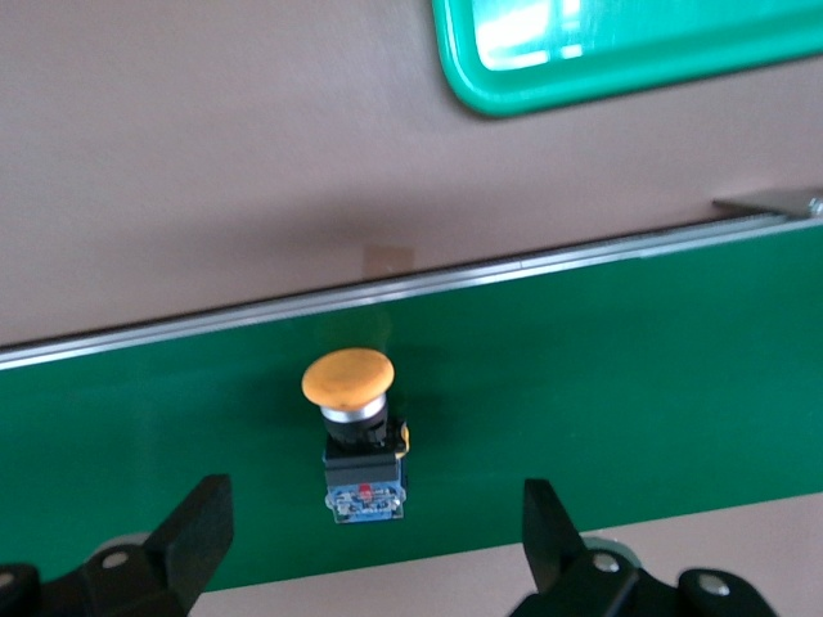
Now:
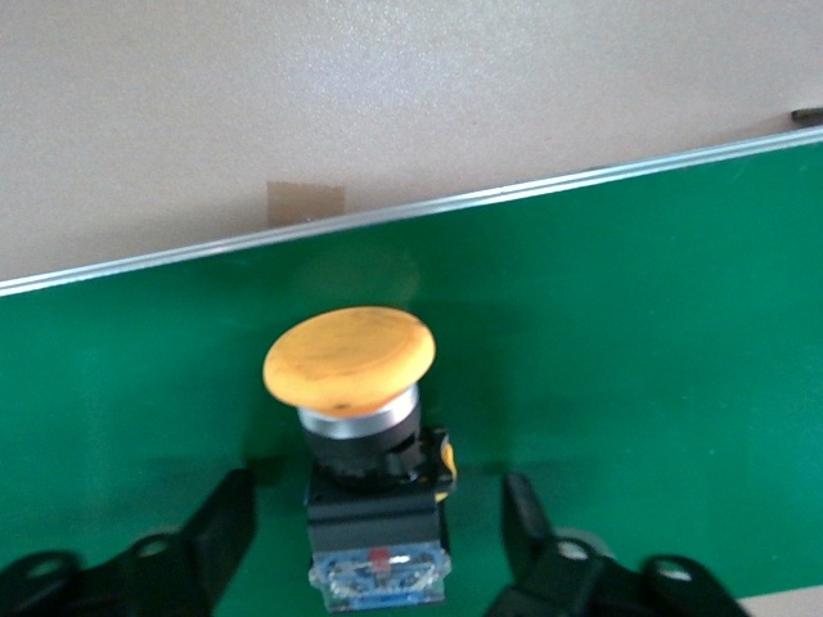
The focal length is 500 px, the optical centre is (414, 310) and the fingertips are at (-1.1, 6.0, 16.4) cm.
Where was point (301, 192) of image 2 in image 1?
[386, 250]
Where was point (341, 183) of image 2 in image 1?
[413, 245]
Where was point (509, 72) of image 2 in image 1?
[525, 178]
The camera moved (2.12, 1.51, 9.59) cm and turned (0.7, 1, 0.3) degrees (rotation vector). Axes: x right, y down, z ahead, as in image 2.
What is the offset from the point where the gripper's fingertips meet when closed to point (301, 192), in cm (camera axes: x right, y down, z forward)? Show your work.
Match in image 1: (386, 250)
Lens distortion: small
Without the rotation = (386, 250) rotated by (-0.7, -1, -0.3) degrees = (377, 256)
Parallax in x = 377 - 301 = 76 px
Pixels from centre = 377 - 414 = -37 px
Depth = (focal length * move right - pixels from centre * move ahead) / parallax = (500 * 2.12 - (-37) * 9.59) / 76 = (1060 - (-354.83)) / 76 = 1414.83 / 76 = 18.6 cm
Right of the camera = (x - centre x) * depth / focal length = (301 - 414) * 18.6 / 500 = -4.2 cm
Down from the camera = (y - centre y) * depth / focal length = (192 - 310) * 18.6 / 500 = -4.4 cm
Offset = (right, down, depth) - fingertips = (-4.2, -4.4, 18.6) - (-1.1, 6.0, 16.4) = (-3.1, -10.4, 2.2) cm
Is that point where the fingertips would close? no
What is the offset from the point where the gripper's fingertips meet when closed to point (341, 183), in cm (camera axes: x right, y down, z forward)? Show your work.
Match in image 1: (413, 245)
Lens distortion: small
Without the rotation = (413, 245) rotated by (-0.7, -1, -0.3) degrees = (404, 251)
Parallax in y = 251 - 183 = 68 px
Pixels from centre = 251 - 310 = -59 px
Depth = (focal length * move down - pixels from centre * move ahead) / parallax = (500 * 1.51 - (-59) * 9.59) / 68 = (755 - (-565.81)) / 68 = 1320.81 / 68 = 19.4 cm
Right of the camera = (x - centre x) * depth / focal length = (341 - 414) * 19.4 / 500 = -2.8 cm
Down from the camera = (y - centre y) * depth / focal length = (183 - 310) * 19.4 / 500 = -4.9 cm
Offset = (right, down, depth) - fingertips = (-2.8, -4.9, 19.4) - (-1.1, 6.0, 16.4) = (-1.7, -10.9, 3.0) cm
Is that point where the fingertips would close? no
